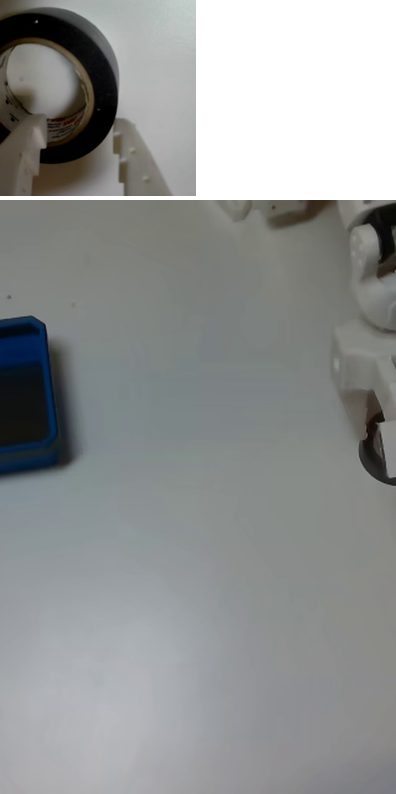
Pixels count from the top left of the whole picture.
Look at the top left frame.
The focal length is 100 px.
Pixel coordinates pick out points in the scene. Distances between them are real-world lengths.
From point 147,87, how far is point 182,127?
7.0cm

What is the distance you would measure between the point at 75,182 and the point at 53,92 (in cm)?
14.5

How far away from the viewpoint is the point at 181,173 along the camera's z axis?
14.9 cm

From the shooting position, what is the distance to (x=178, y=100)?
119mm

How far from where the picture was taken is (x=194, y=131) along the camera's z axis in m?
0.13

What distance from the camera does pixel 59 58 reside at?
0.354 feet

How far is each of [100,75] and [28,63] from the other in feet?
0.27

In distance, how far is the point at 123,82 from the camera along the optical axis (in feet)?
0.37

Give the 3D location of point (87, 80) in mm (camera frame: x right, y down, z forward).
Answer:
(-9, -15, 88)

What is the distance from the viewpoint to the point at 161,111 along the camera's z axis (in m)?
0.12

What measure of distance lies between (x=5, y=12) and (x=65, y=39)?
0.08 m

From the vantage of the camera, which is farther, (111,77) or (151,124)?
(151,124)

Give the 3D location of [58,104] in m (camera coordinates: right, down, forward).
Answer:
(-0.048, 0.008, 0.124)

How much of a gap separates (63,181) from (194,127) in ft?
0.66

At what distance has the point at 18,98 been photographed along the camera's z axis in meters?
0.12

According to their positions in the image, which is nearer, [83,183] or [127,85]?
[127,85]

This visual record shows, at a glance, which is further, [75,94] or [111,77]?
[75,94]

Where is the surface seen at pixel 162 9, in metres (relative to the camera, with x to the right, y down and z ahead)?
(0.060, -0.083, 0.095)

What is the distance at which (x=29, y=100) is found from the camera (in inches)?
4.82

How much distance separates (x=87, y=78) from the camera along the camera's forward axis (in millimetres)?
87

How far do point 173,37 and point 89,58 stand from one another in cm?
8.7
